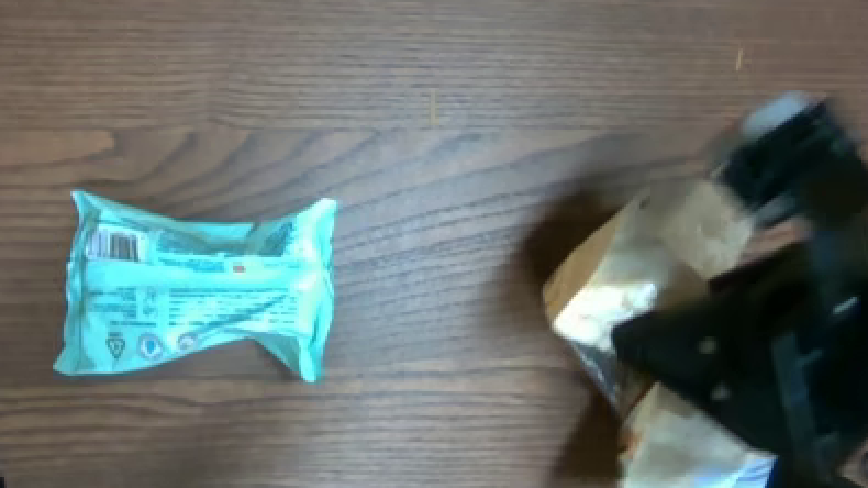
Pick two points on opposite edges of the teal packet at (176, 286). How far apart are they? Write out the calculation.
Physical size ≈ 12.3 cm
Opposite edges: (67, 283), (333, 292)
Apparent size = √((333 − 67)² + (292 − 283)²) = 266 px
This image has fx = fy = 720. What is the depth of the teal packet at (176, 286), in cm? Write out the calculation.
Distance = focal length × physical size ÷ apparent size = 720 × 12.3 ÷ 266 = 33.3 cm
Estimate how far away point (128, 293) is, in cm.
31.9
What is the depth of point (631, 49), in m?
0.397
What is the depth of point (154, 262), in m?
0.319
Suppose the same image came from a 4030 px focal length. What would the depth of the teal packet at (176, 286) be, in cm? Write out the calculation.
Distance = focal length × physical size ÷ apparent size = 4030 × 12.3 ÷ 266 = 186.3 cm
